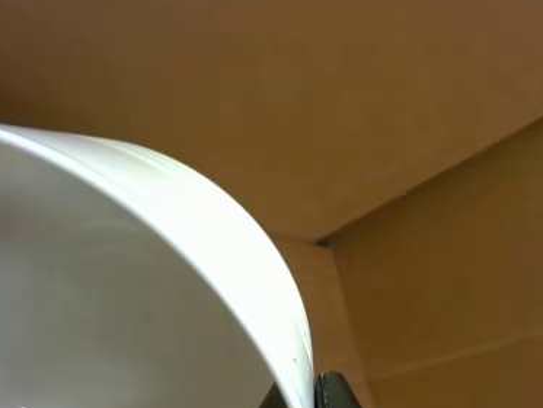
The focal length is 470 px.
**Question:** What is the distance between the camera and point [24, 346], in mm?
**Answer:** 144 mm

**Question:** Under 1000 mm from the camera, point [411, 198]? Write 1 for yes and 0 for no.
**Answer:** 1

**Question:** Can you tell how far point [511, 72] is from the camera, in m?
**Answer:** 0.36 m

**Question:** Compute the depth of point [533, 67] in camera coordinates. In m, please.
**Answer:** 0.36 m

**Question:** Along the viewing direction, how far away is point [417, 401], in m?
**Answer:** 0.48 m

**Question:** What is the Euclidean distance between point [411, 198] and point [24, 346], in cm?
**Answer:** 45 cm

